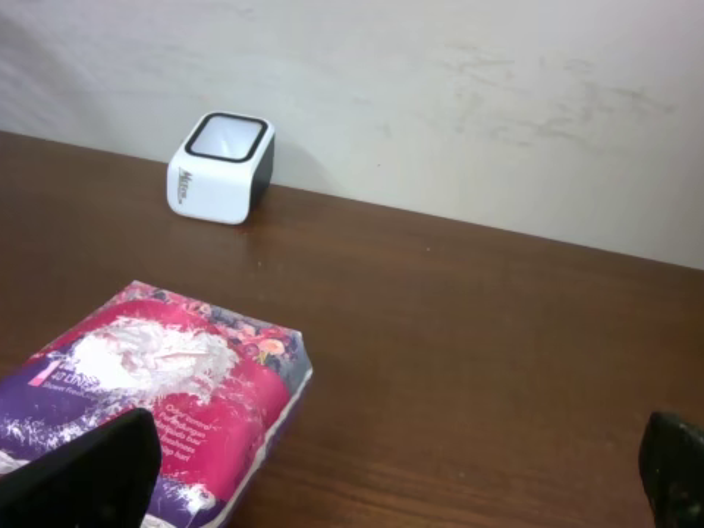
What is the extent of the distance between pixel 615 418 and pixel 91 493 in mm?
361

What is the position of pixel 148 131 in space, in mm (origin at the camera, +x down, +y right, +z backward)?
(-176, -267, -653)

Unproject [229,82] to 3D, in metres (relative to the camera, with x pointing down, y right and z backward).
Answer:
(-0.223, -0.148, -0.597)

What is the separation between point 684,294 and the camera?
52.6cm

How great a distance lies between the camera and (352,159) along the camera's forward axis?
23.92 inches

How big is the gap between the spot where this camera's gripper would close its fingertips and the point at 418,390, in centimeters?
25.9

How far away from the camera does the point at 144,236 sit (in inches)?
19.28

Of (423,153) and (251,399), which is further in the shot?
(423,153)

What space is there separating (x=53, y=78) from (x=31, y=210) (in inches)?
9.34

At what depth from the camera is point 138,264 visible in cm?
44.7

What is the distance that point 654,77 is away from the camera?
1.627ft

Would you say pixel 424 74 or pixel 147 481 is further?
pixel 424 74

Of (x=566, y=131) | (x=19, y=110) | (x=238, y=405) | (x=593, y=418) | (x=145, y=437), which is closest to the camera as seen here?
(x=145, y=437)

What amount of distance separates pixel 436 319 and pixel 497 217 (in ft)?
0.795

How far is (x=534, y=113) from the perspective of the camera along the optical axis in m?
0.537

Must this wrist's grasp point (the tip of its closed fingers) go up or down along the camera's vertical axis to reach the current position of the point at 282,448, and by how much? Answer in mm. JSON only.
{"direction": "down", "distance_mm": 77}

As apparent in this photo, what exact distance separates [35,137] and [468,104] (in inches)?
23.17

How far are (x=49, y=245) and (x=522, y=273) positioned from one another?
18.58 inches

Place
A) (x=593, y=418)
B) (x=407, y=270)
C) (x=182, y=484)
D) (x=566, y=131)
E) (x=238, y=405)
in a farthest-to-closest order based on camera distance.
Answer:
(x=566, y=131) > (x=407, y=270) > (x=593, y=418) > (x=238, y=405) > (x=182, y=484)

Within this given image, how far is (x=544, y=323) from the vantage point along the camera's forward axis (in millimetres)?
437

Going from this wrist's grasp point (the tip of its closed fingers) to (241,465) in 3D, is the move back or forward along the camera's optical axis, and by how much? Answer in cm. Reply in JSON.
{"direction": "forward", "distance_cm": 12.0}

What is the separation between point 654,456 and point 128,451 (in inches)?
3.83

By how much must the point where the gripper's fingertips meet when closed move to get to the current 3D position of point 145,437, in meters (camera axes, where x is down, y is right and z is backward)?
(-0.001, -0.048, 0.000)

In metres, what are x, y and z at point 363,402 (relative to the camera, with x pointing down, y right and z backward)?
(0.096, 0.009, -0.329)

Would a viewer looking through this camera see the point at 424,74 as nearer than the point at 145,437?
No

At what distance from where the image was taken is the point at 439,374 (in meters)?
0.361

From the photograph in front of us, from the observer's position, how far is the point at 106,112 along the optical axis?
25.71 inches
